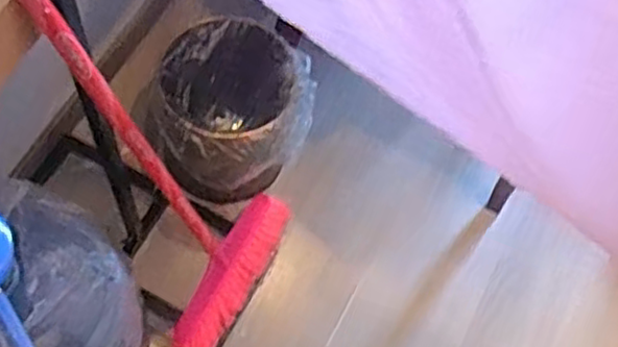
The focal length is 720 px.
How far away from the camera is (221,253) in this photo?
1.093 m

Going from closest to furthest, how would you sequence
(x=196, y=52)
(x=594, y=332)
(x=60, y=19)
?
(x=60, y=19)
(x=196, y=52)
(x=594, y=332)

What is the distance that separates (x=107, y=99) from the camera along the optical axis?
74.2cm

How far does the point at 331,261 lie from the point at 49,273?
57.0 cm

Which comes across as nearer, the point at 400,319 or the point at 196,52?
the point at 196,52

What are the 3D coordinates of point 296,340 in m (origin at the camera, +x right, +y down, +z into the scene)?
(-0.021, 0.274, 1.183)

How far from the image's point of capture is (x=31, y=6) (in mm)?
619

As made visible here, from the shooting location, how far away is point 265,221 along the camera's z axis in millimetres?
1147

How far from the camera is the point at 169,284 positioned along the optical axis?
1105mm

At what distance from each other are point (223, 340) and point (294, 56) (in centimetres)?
46.4

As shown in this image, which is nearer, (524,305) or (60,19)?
(60,19)

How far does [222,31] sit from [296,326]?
1.617 feet

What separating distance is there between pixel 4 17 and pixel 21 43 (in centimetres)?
4.6

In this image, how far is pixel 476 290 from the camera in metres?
1.243

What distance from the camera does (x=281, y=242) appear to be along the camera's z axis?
1.227 m

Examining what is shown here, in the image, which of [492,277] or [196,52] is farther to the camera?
[492,277]

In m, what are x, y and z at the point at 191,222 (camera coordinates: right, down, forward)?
(-0.163, 0.068, 0.987)

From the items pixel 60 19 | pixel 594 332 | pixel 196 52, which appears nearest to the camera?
pixel 60 19

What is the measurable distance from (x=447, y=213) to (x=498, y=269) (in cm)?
12.7

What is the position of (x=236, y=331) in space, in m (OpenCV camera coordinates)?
(-0.119, 0.258, 1.167)

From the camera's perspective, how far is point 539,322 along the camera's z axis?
1226 mm

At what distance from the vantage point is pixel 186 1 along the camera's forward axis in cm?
136.3

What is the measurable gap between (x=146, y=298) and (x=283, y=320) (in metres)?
0.231
